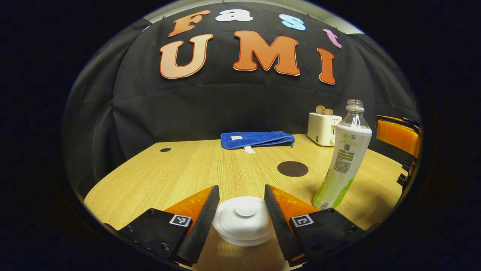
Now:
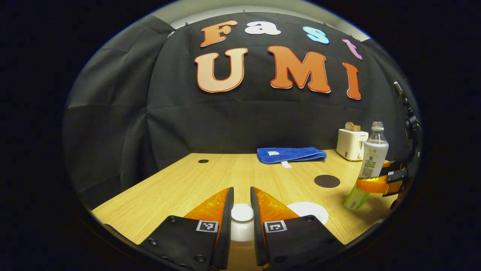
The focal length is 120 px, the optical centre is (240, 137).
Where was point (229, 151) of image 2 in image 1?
[192, 139]
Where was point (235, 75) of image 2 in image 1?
[196, 60]
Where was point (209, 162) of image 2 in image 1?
[171, 150]
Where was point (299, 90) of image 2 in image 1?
[265, 72]
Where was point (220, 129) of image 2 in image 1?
[181, 116]
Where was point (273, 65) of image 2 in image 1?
[237, 48]
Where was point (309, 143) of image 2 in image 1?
[277, 127]
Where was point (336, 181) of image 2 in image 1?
[303, 169]
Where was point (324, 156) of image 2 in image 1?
[292, 140]
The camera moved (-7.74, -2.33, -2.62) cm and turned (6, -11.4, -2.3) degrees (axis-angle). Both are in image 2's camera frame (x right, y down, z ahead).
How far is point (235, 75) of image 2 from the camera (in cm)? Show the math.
In image 1: (196, 60)
Lens distortion: too large to triangulate
Depth: about 57.8 cm
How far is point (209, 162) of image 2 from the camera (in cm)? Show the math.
In image 1: (171, 150)
Lens distortion: too large to triangulate
Depth: about 58.8 cm
